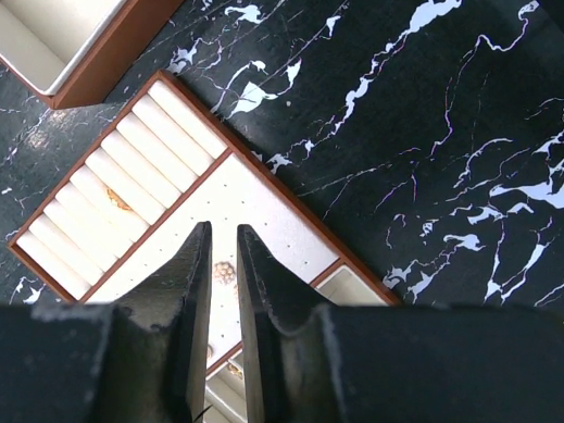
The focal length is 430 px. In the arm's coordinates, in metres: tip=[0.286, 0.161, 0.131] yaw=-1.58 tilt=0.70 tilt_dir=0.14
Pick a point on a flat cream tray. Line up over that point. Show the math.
Flat cream tray: at (267, 196)
Going straight down, the gripper lands at: (247, 179)
Offset right in the image ~ 0.012 m
Offset up in the image ~ -0.010 m
Image right, in the arm's axes = (cos(yaw), sin(yaw)) = (cos(-1.58), sin(-1.58)) = (-0.009, -1.000)
Image up, in the arm's axes = (-sin(yaw), cos(yaw)) = (1.000, -0.009)
Move = offset right * image right + offset up * image up = 0.012 * (-0.009, -1.000) + (-0.010) * (1.000, -0.009) = (-0.010, -0.012) m
Target = tip + move = (0.286, 0.161) + (-0.010, -0.012) = (0.276, 0.149) m
Length of the move = sqrt((-0.010)**2 + (-0.012)**2) = 0.016 m
Lined up before moving (within 0.02 m)? 0.016 < 0.02, so yes
